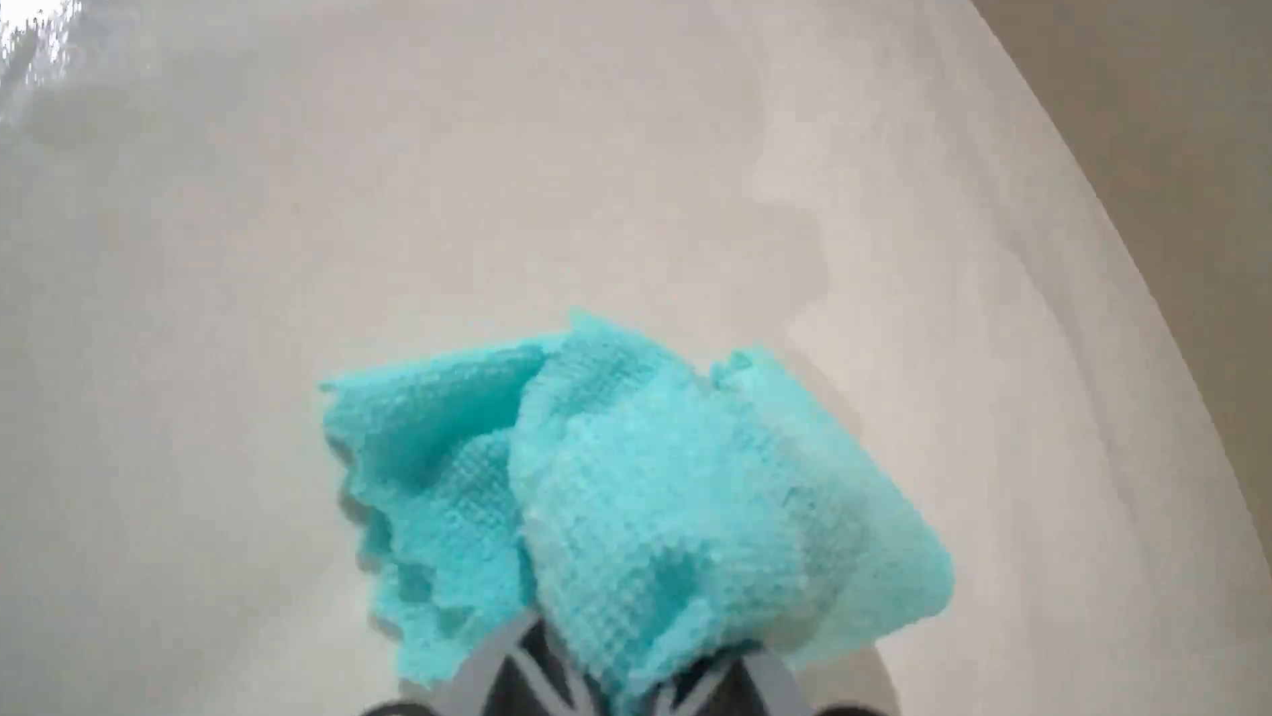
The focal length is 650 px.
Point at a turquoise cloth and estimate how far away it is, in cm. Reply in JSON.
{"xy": [677, 513], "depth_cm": 8.7}
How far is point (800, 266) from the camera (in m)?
0.23
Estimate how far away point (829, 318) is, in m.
0.23
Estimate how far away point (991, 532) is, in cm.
24.7
